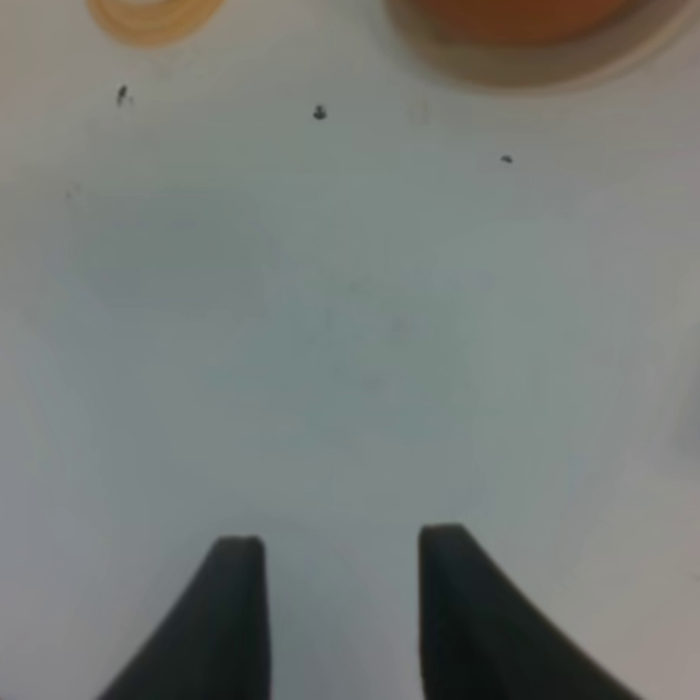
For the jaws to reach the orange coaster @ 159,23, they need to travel 6.1 centimetres left, 5.5 centimetres up and 29.2 centimetres forward.
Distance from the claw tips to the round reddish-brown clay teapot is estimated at 23.1 centimetres.
